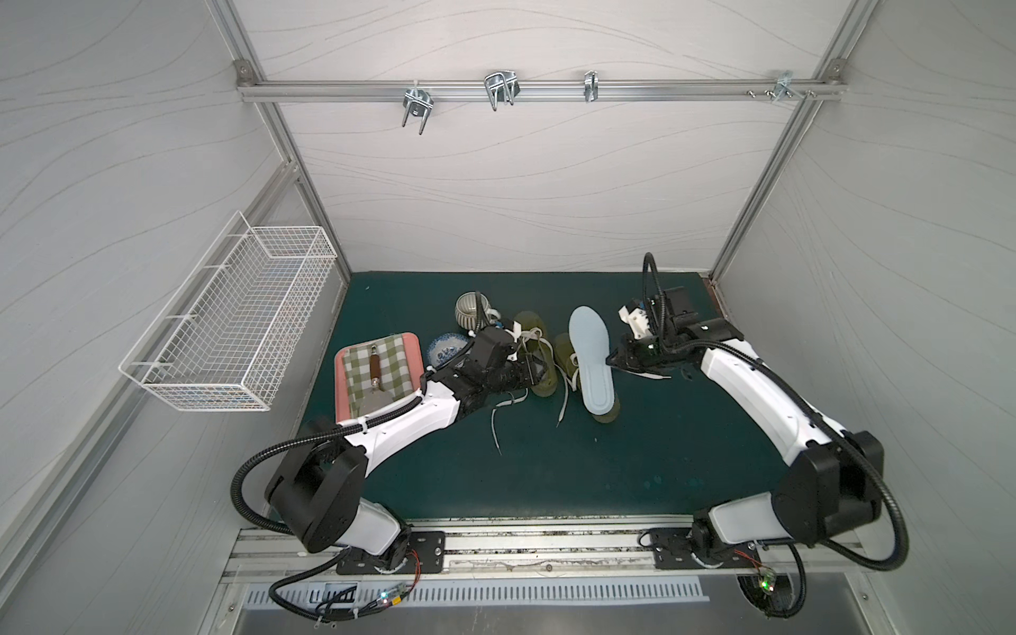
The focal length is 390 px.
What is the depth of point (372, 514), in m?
0.566
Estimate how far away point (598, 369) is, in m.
0.830
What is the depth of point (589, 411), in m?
0.805
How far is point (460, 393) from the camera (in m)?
0.610
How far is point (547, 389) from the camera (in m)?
0.936
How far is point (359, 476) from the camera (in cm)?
42.7
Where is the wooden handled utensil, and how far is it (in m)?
(374, 358), 1.020 m
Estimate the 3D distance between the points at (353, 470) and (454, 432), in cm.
49.6
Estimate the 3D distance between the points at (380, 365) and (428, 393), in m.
0.490
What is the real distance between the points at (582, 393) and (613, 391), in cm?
6.4
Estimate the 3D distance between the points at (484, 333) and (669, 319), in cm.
31.4
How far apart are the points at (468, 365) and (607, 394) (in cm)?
31.6
